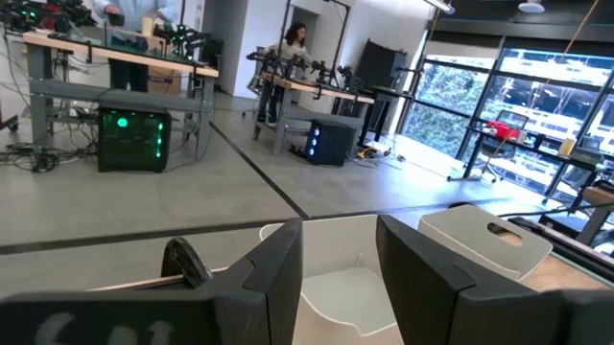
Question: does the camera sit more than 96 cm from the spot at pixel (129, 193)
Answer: Yes

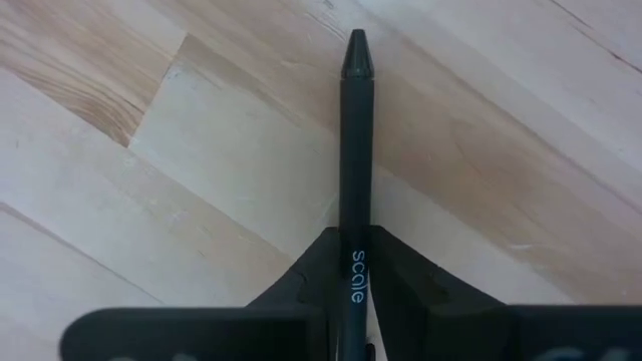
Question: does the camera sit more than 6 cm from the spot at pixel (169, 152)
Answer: Yes

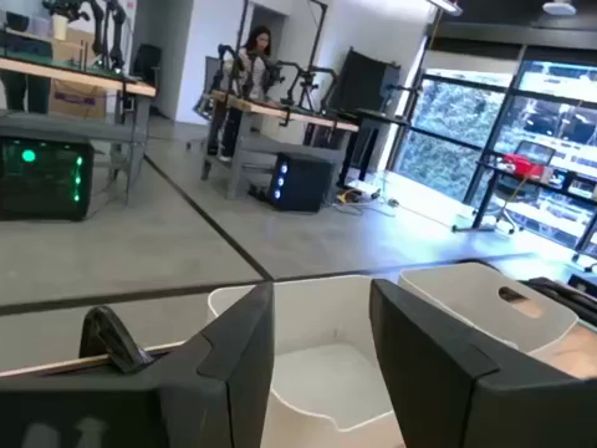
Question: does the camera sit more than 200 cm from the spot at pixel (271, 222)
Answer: Yes

